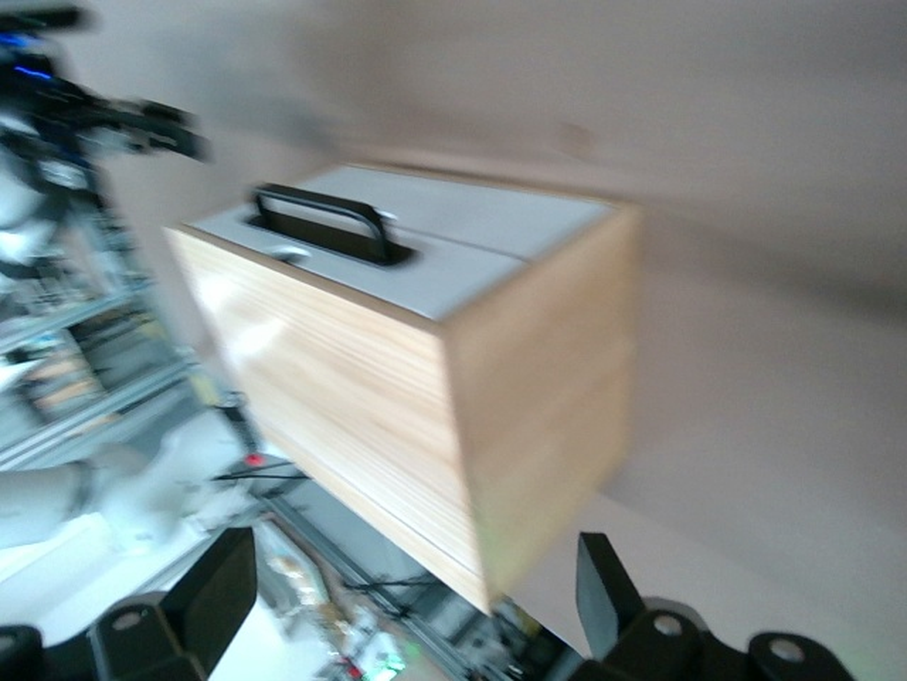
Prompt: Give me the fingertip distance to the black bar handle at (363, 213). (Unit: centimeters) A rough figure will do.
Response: 24

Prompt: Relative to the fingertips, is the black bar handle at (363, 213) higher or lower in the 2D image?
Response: higher

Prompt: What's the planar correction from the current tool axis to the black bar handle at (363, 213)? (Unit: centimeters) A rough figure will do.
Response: left 5, then up 12

